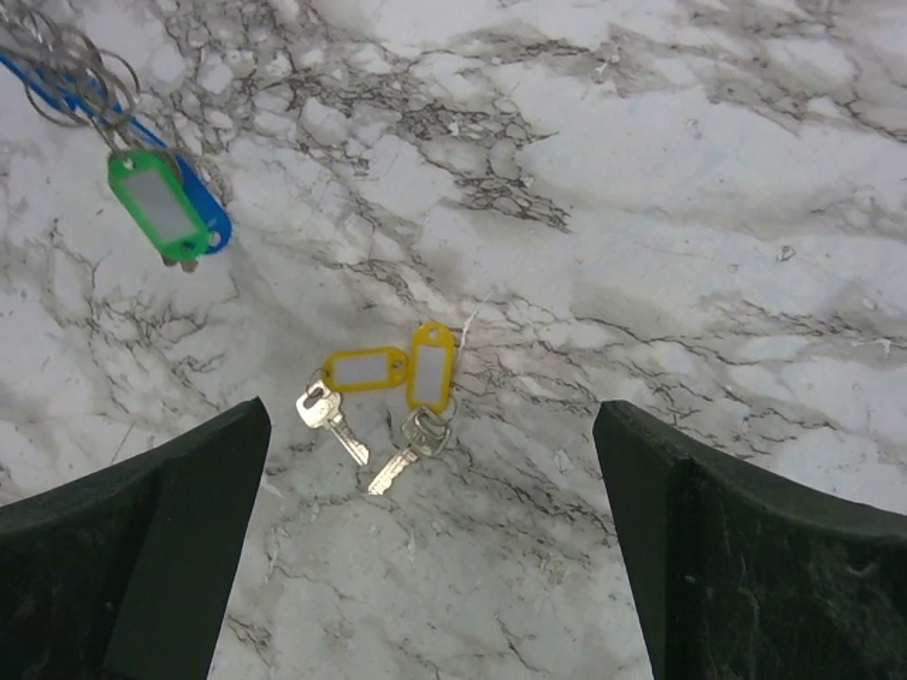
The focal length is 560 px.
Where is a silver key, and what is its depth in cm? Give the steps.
Location: (427, 432)
Opposite edges: (379, 493), (436, 417)
Span in the image = √((436 - 379)² + (493 - 417)²) = 95 px
True span ≈ 4.9 cm
Depth = focal length × true span / span in the image = 560 × 4.9 / 95 = 28.9 cm
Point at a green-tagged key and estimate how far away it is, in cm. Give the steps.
Location: (146, 184)
Opposite edges: (129, 151), (186, 260)
Span in the image = √((186 - 129)² + (260 - 151)²) = 123 px
True span ≈ 5.0 cm
Depth = focal length × true span / span in the image = 560 × 5.0 / 123 = 22.8 cm
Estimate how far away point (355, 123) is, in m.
0.333
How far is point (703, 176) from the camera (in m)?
0.279
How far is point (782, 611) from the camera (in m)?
0.068
